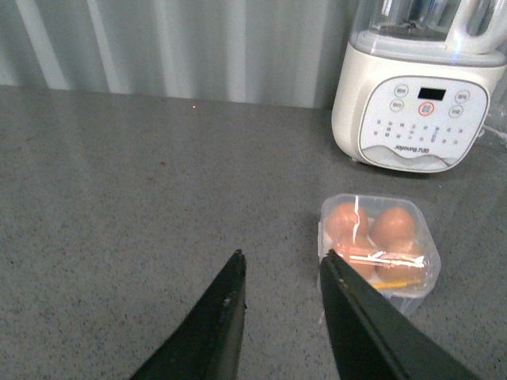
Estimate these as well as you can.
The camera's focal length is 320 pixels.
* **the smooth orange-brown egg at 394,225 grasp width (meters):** 0.04
